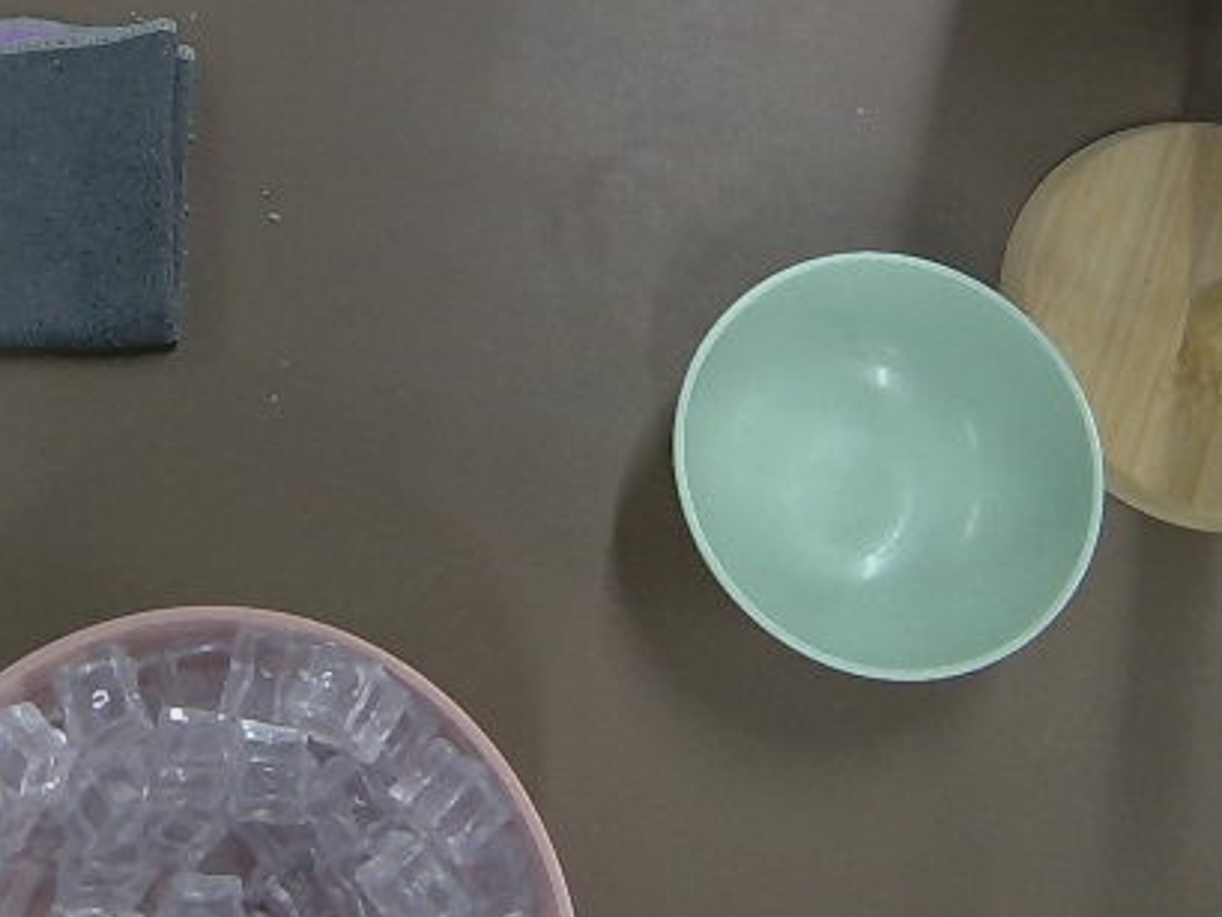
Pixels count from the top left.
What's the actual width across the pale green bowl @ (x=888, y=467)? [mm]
It measures about 134 mm.

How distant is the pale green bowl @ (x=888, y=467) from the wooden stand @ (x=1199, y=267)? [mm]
Around 139 mm.

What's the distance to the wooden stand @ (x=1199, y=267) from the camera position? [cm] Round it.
That's 50 cm.

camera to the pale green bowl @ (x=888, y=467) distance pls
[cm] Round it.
It's 48 cm away.

